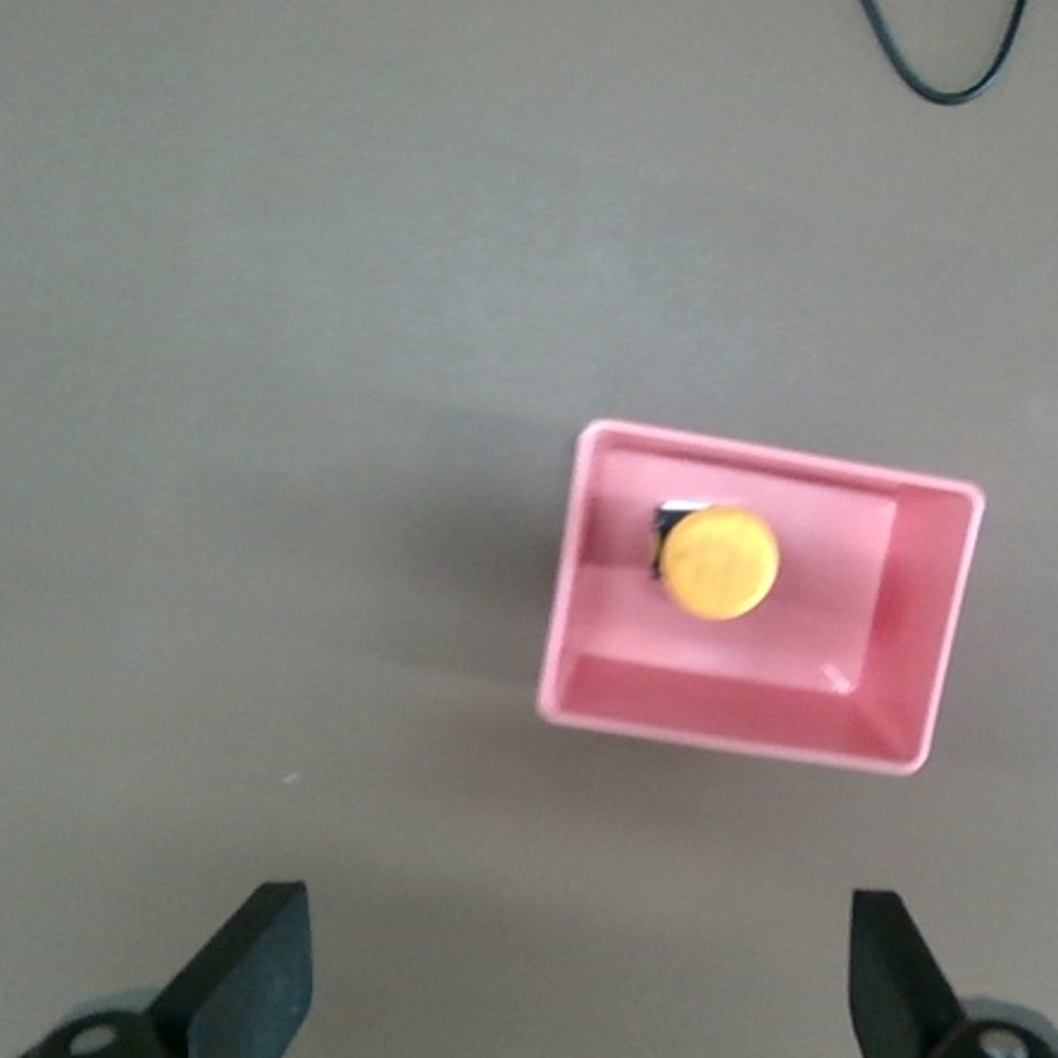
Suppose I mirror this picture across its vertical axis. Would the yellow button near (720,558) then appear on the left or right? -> Left.
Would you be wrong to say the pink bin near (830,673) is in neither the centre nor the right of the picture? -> Yes.
